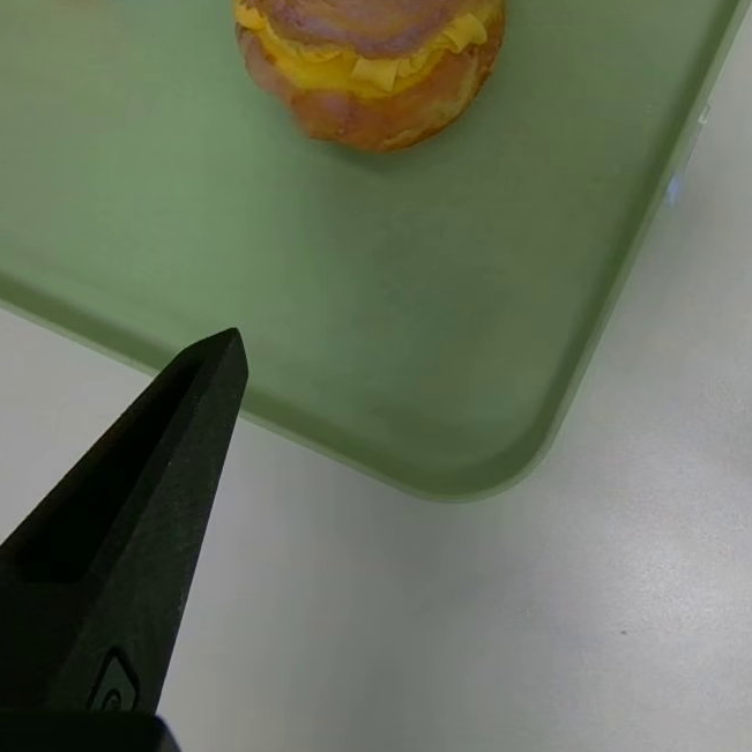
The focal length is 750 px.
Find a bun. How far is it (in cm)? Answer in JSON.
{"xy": [372, 43], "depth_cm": 18.0}
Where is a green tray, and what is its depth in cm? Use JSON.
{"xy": [13, 121], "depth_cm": 24.7}
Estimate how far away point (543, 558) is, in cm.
24.3
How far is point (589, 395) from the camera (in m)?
0.234
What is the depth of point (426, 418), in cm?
24.1
